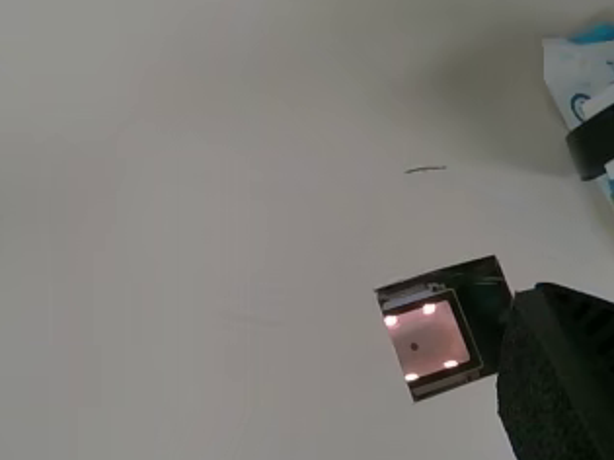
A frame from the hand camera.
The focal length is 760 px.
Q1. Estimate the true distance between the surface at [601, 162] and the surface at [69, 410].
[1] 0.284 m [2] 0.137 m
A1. 1

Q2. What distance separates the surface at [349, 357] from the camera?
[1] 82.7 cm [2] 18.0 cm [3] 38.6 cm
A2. 3

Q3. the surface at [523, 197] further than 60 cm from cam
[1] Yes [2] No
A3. 2

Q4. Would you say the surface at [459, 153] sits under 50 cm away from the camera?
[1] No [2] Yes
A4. 2

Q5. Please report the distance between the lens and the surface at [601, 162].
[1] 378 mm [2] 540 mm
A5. 1

